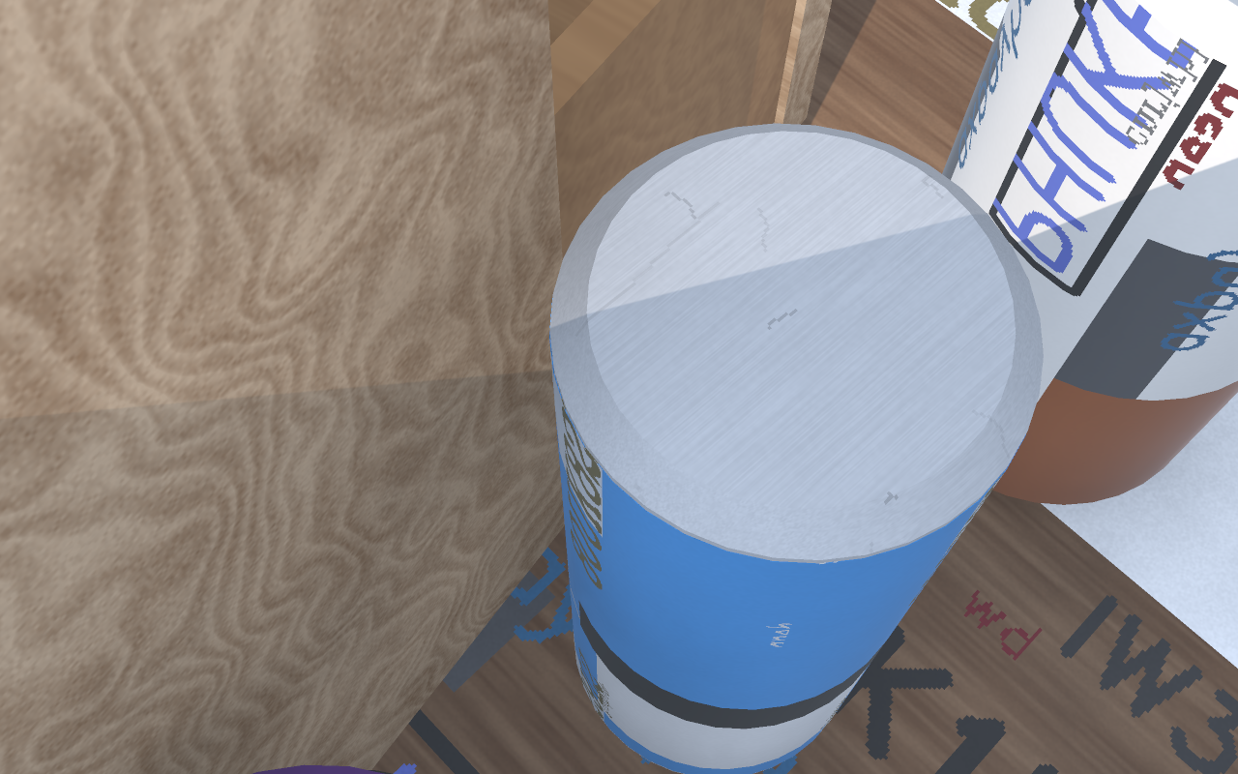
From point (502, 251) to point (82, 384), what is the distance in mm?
67

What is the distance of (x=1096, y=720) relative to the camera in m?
0.259

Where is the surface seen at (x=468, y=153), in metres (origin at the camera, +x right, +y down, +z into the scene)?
(-0.016, -0.025, 0.145)

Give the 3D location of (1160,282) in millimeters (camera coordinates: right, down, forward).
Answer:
(77, -15, 196)

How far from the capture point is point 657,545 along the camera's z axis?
14.6cm

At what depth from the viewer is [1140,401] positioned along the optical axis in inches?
8.96

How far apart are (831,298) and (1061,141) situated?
0.208 feet

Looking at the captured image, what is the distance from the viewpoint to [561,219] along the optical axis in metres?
0.219

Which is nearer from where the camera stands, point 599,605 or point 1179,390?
point 599,605

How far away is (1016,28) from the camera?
7.62 inches

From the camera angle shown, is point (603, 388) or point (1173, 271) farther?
point (1173, 271)

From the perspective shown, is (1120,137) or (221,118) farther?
(1120,137)

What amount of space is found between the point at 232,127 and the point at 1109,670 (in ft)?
0.699

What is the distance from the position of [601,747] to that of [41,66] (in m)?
0.193

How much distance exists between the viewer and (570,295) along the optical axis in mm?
146

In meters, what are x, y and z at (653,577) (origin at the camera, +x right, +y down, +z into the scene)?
(0.004, 0.022, 0.156)

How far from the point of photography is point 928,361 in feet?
0.462

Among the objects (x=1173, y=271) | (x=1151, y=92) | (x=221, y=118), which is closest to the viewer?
(x=221, y=118)

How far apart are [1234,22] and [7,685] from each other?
0.148m

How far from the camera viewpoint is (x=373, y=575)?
194 millimetres

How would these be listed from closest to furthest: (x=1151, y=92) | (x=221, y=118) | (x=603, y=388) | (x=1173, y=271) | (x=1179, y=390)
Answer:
(x=221, y=118) → (x=603, y=388) → (x=1151, y=92) → (x=1173, y=271) → (x=1179, y=390)

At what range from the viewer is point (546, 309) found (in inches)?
7.60

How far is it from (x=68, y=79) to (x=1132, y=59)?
0.128 m
